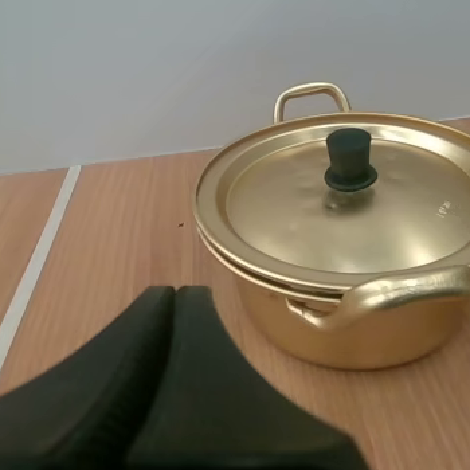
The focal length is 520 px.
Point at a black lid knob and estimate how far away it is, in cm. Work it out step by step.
Pixel: (351, 172)
Opposite edges: (351, 128), (351, 191)
Size in pixels = 191 − 128 = 63 px
Real size ≈ 3.4 cm
Depth = focal length × real size ÷ size in pixels = 520 × 3.4 ÷ 63 = 28.1 cm
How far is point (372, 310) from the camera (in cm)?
18.9
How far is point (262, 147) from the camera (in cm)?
33.3
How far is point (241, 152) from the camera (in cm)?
32.7
